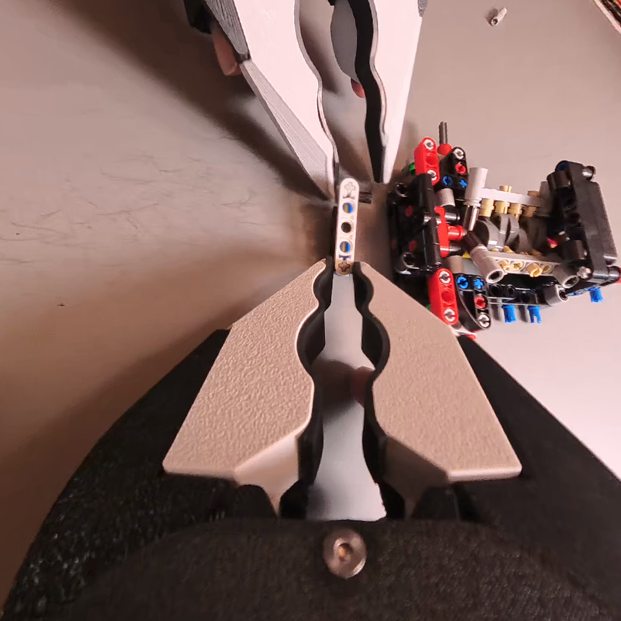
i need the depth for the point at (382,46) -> 13.2 centimeters.
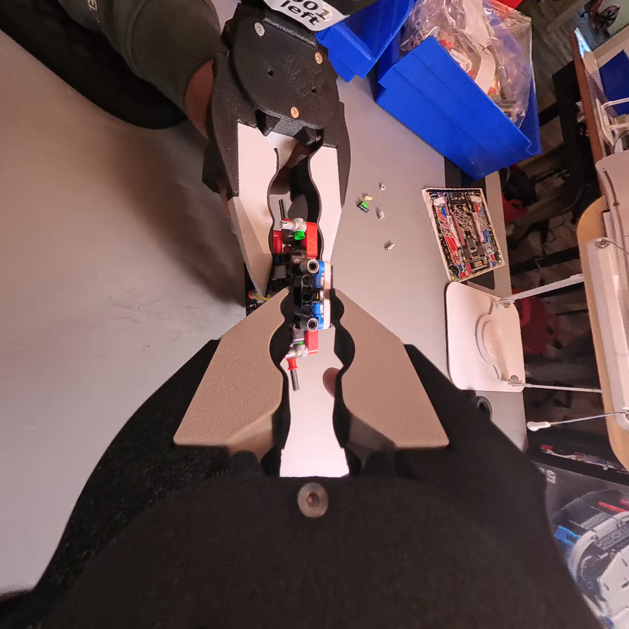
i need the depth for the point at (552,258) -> 161.7 centimeters.
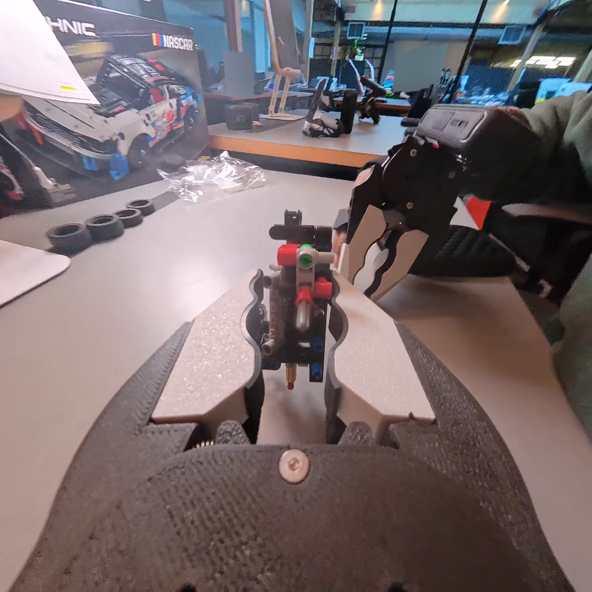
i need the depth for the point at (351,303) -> 10.4 centimeters.
